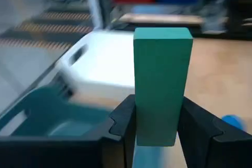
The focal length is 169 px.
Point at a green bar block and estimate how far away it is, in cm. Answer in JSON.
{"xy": [162, 79], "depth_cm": 8.0}
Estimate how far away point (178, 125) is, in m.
0.096
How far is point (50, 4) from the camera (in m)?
3.929
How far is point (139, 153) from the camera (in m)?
0.243
